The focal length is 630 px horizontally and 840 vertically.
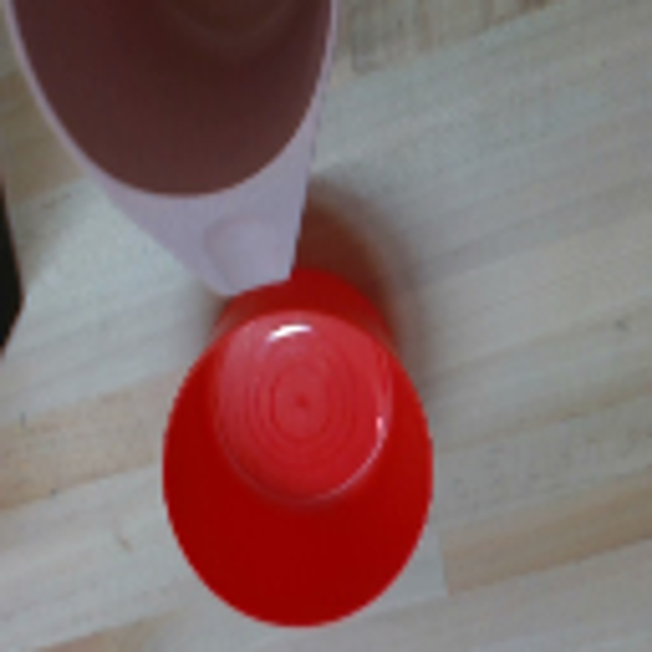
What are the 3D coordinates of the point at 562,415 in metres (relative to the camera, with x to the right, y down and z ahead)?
(0.115, 0.033, 0.308)

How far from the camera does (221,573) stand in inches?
11.23

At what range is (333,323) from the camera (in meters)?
0.286

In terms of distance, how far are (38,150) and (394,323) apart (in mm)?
159

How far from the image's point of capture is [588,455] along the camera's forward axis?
31.7 cm

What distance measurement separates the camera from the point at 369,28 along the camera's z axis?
0.781 ft

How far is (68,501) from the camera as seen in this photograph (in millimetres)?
323

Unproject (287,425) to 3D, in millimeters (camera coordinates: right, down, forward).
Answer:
(-19, 37, 306)

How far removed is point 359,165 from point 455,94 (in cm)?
4.3

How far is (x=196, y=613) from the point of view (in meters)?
0.354

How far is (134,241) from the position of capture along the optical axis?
0.271 m

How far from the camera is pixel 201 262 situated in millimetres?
178

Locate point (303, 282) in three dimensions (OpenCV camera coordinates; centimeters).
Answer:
(-1.0, -1.3, 25.9)

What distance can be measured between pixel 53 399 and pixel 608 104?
0.861ft

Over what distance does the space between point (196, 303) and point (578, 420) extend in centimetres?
18.8

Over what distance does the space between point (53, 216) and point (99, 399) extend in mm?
70

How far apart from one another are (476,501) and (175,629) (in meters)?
0.176

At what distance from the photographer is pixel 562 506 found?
12.97 inches
